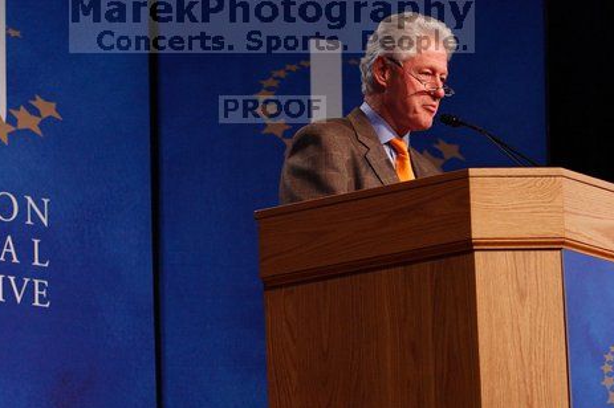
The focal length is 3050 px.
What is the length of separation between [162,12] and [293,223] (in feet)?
13.3

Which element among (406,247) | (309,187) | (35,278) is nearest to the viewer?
(406,247)

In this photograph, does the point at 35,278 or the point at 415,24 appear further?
the point at 35,278

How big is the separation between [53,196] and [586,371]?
13.6 ft

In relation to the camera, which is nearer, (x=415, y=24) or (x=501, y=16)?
(x=415, y=24)

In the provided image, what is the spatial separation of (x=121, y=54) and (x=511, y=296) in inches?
179

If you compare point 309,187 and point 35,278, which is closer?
point 309,187

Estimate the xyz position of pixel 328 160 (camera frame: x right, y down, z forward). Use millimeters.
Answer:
(46, -93, 6611)

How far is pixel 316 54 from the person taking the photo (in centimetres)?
1004

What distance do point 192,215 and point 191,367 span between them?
520mm

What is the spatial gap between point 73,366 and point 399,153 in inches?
79.8

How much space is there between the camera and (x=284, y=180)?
21.8 ft

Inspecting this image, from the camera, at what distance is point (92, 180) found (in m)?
9.33

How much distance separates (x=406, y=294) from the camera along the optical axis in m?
5.35

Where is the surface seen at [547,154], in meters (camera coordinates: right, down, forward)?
(0.80, -0.17, 10.17)

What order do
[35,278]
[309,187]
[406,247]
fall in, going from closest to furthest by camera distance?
[406,247] < [309,187] < [35,278]

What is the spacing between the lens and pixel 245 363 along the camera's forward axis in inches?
372

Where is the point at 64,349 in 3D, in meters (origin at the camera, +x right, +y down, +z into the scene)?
(-0.71, 0.43, 8.97)

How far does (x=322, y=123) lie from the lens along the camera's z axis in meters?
6.84

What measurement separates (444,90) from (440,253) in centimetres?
274

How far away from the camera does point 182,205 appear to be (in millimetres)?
9567

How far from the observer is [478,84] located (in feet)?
33.6

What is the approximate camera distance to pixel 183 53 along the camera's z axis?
977 centimetres
